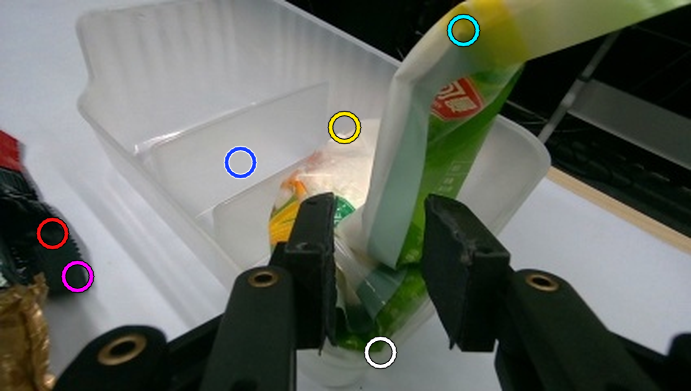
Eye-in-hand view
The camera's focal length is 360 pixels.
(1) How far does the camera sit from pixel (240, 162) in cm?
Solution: 22.3 cm or so.
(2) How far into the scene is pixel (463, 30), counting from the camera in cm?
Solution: 8.3 cm from the camera.
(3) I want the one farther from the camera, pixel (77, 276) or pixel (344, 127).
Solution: Pixel (344, 127) is further.
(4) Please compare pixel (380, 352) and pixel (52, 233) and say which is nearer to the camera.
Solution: Pixel (380, 352) is closest.
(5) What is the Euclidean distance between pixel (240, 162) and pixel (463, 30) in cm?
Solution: 17.0 cm
